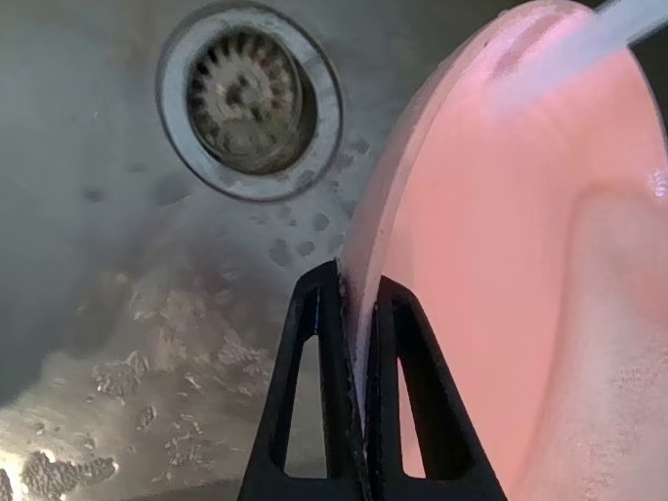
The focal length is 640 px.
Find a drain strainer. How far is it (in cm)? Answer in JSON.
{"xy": [248, 86], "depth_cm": 38.1}
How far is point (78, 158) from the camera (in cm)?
34.0
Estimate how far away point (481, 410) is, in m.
0.18
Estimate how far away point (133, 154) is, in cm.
35.3
